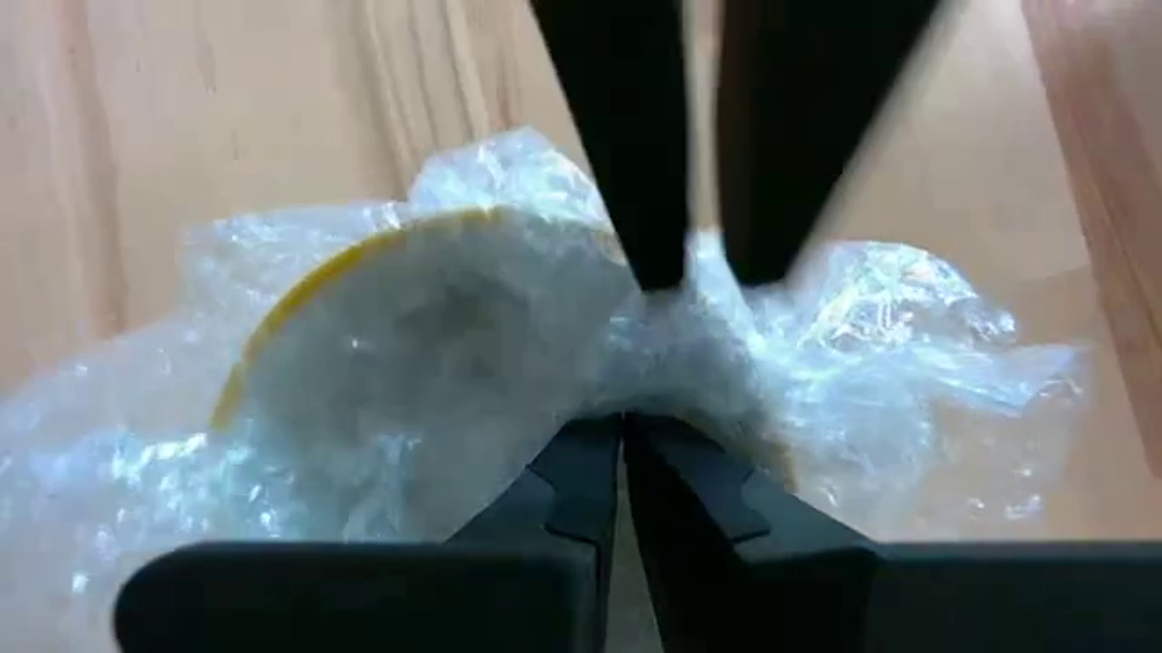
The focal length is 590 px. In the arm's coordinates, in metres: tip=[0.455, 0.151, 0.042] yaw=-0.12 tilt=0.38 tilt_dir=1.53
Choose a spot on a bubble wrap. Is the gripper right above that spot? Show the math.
Bubble wrap: at (558, 356)
Where the gripper would land: (626, 400)
Error right in the image: about -0.015 m
Error up in the image: about 0.013 m
Image right, in the arm's axes = (cos(yaw), sin(yaw)) = (cos(-0.12), sin(-0.12)) = (0.993, -0.120)
Image up, in the arm's axes = (-sin(yaw), cos(yaw)) = (0.120, 0.993)
Move = error right * image right + error up * image up = -0.015 * (0.993, -0.120) + 0.013 * (0.120, 0.993) = (-0.013, 0.015) m
New position = tip + move = (0.455, 0.151) + (-0.013, 0.015) = (0.442, 0.166) m
Distance to move = sqrt((-0.013)^2 + 0.015^2) = 0.01985 m
Lined up (within 0.02 m)? 0.01985 < 0.02, so yes
